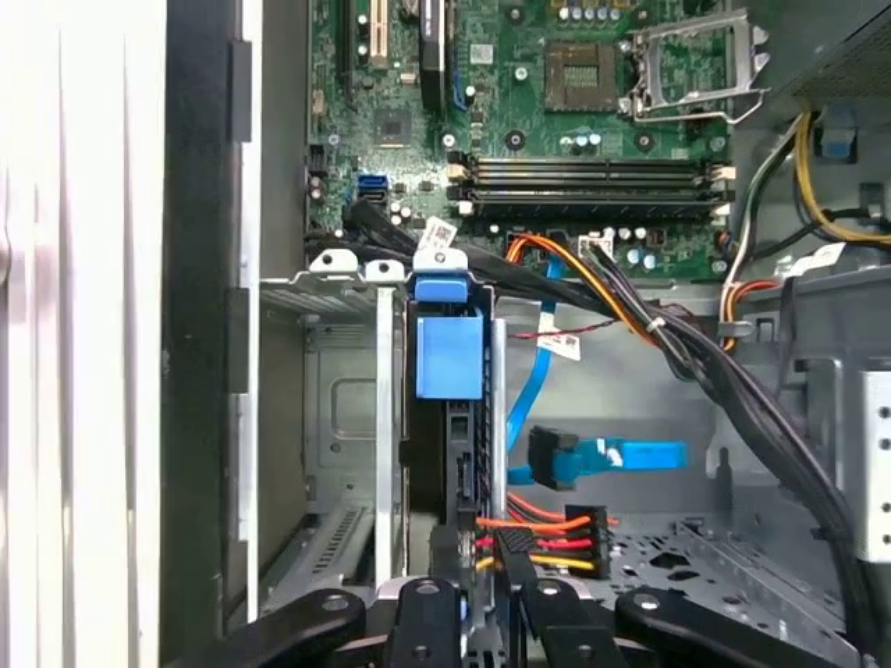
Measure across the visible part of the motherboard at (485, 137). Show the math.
True size ≈ 24.4 cm
Endpoints: (310, 136), (728, 140)
Apparent size = √((728 - 310)² + (140 - 136)²) = 418 px
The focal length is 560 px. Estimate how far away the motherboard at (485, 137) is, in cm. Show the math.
Distance from the camera = focal length · true size / apparent size = 560 · 24.4 / 418 = 32.7 cm
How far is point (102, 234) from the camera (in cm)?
34.1
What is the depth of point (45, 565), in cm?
33.8
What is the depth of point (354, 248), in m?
0.27
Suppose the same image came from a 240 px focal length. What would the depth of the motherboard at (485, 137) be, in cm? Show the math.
Distance from the camera = focal length · true size / apparent size = 240 · 24.4 / 418 = 14.0 cm
